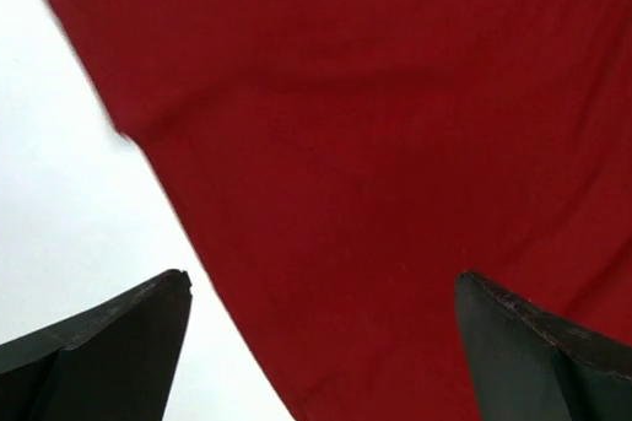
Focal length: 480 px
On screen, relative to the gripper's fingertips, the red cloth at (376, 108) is higher.
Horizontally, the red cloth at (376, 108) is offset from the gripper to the right.
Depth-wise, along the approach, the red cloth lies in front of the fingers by 18.1 centimetres.
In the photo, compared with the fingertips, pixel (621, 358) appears lower.
